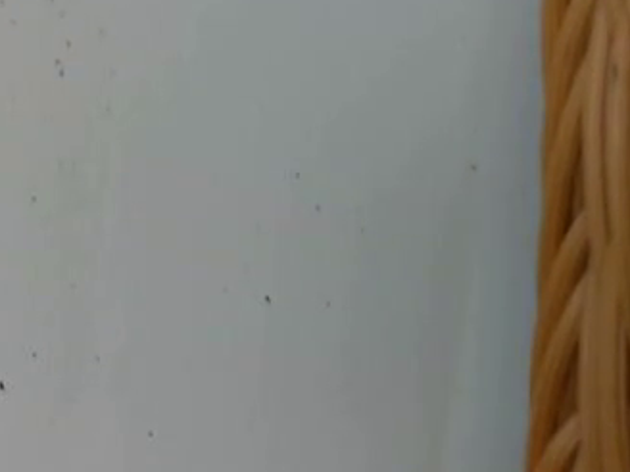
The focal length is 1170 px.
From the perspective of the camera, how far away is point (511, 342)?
9.36 inches

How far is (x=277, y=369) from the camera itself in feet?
0.682

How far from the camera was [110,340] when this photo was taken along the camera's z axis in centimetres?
18.9

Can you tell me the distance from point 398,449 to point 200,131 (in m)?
0.076

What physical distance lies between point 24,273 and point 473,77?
0.093 m

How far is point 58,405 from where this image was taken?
186mm

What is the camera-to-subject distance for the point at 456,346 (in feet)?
0.755

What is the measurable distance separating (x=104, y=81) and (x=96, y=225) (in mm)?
22

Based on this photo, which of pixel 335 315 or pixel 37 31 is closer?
pixel 37 31

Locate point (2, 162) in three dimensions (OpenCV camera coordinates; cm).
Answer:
(-4.7, -1.1, 17.5)

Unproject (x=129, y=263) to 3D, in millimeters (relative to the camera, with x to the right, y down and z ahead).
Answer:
(-30, 4, 189)

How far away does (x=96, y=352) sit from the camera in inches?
7.41

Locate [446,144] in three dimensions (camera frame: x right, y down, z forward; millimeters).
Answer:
(24, -17, 222)

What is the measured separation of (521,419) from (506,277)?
0.102 ft

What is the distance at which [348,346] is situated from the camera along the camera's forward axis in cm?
21.6

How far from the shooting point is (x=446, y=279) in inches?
8.92

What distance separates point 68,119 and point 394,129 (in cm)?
6.2

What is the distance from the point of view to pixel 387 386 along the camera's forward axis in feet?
0.729

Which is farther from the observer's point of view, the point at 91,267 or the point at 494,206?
the point at 494,206

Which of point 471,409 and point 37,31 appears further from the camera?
point 471,409
